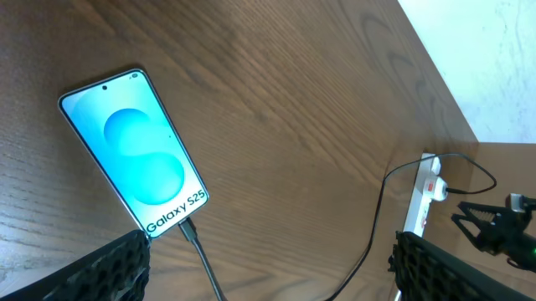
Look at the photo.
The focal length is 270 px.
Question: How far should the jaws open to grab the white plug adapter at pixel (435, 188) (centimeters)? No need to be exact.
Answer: 5 cm

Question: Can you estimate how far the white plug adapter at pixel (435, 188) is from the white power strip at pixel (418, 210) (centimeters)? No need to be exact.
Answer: 6 cm

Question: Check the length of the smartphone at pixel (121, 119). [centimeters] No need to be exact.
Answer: 14 cm

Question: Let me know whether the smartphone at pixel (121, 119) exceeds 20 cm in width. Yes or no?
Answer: No

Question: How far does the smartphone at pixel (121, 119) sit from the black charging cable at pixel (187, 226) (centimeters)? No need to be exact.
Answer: 12 cm

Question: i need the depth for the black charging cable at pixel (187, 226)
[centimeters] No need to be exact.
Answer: 28 cm

